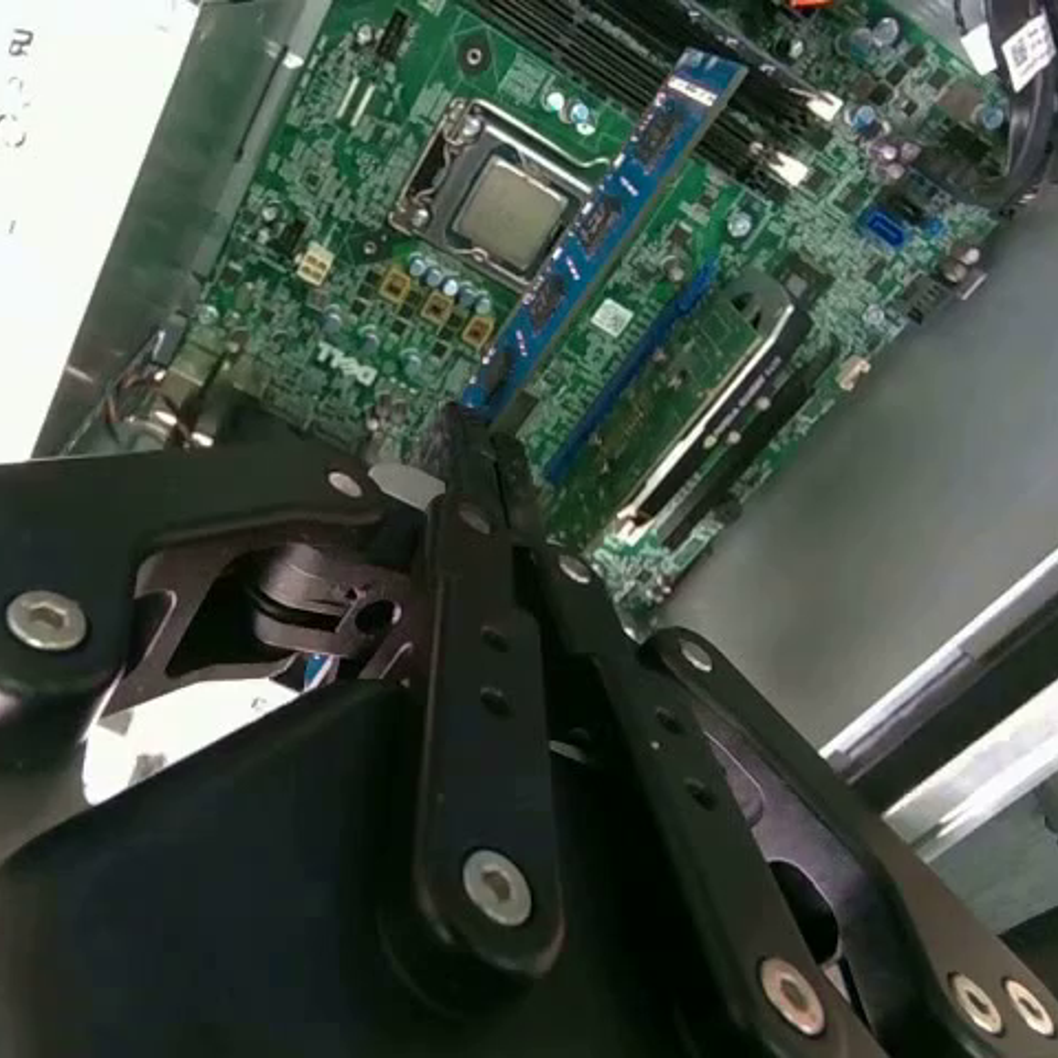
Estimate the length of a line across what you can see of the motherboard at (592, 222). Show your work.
Actual size ≈ 24.0 cm
Edges: (303, 66), (866, 369)
Size in the image = √((866 - 303)² + (369 - 66)²) = 639 px
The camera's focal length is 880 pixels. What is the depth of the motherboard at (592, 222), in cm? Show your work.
Distance from the camera = focal length · actual size / size in the image = 880 · 24.0 / 639 = 33.1 cm
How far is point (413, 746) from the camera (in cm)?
8.0
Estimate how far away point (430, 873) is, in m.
0.064
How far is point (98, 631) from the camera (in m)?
0.077
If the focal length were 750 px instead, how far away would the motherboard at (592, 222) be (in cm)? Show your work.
Distance from the camera = focal length · actual size / size in the image = 750 · 24.0 / 639 = 28.2 cm
